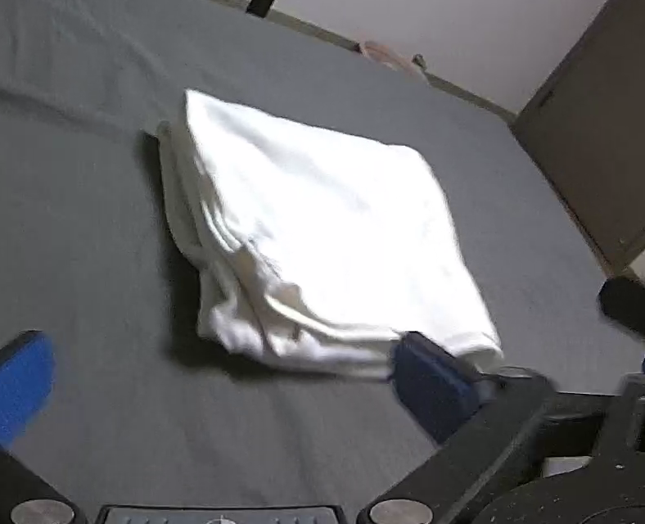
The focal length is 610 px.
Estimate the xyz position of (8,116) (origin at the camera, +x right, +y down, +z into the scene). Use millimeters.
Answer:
(-196, -89, 341)

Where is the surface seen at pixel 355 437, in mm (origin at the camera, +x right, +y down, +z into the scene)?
(21, 103, 351)

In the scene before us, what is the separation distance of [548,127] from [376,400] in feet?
9.268

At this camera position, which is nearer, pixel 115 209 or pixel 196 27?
pixel 115 209

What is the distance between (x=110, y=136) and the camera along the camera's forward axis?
383 millimetres

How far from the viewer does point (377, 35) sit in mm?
2209

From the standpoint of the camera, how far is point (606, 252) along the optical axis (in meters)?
2.657

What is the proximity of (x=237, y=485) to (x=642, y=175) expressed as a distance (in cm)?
275.3

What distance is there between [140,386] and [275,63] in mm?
393

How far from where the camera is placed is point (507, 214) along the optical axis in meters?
0.682

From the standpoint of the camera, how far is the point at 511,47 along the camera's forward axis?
253.3 cm

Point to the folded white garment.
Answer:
(325, 235)

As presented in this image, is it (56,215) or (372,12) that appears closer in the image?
(56,215)

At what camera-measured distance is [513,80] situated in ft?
8.917

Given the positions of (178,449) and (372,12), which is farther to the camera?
(372,12)

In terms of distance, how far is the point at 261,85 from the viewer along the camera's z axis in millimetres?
537

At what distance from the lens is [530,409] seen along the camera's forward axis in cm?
9.1

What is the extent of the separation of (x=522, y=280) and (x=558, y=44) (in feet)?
8.120
